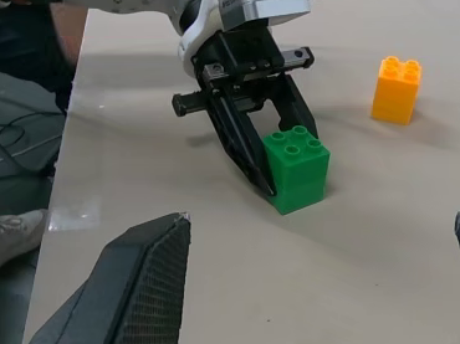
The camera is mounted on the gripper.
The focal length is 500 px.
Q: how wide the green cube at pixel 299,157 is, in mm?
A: I'd estimate 32 mm.
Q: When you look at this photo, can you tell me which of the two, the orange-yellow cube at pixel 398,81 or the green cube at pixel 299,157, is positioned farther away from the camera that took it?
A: The orange-yellow cube is deeper.
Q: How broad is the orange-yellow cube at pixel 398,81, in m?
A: Just about 0.029 m.
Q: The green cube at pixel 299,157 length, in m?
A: Roughly 0.047 m.
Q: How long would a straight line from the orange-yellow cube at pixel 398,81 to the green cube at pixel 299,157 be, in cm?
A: Looks like 12.4 cm.
